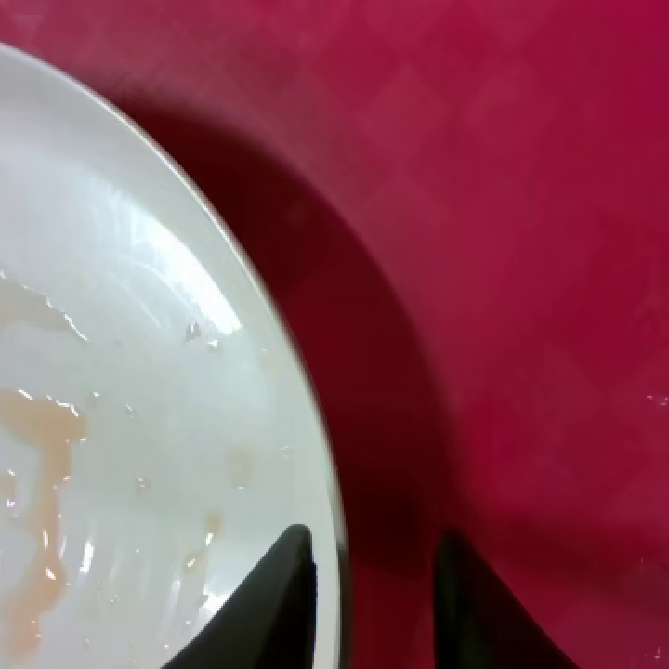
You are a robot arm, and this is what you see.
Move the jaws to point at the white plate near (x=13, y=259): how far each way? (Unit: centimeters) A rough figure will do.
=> 8 centimetres to the left; 3 centimetres up
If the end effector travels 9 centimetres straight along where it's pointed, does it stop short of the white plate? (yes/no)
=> no
